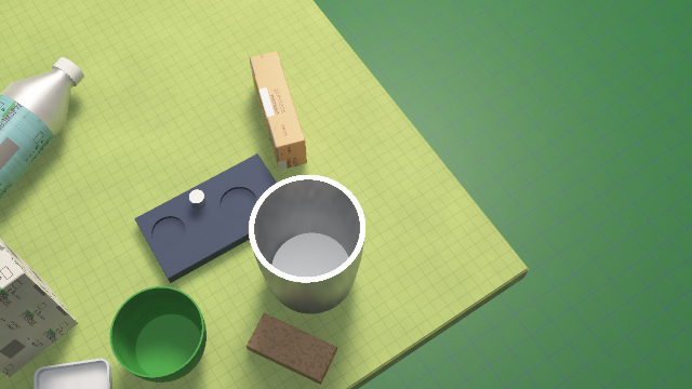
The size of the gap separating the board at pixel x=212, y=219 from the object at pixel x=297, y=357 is 0.077 m.
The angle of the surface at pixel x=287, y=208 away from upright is 3 degrees.
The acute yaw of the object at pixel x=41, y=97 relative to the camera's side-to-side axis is 59 degrees.
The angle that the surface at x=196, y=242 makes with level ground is 0 degrees.
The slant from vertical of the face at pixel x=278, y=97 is 90 degrees.
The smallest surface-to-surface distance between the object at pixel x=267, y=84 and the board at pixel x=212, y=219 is 0.011 m.
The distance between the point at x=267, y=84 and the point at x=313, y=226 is 0.153 m.
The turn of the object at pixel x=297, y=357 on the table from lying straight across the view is 25 degrees.
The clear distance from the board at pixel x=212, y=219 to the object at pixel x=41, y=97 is 0.120 m.
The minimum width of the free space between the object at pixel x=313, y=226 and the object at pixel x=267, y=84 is 0.068 m.
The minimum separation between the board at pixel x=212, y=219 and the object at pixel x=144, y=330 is 0.027 m.
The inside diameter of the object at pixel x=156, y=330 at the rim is 0.077 m.
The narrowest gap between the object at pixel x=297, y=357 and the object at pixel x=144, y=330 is 0.036 m.
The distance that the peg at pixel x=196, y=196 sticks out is 0.014 m.
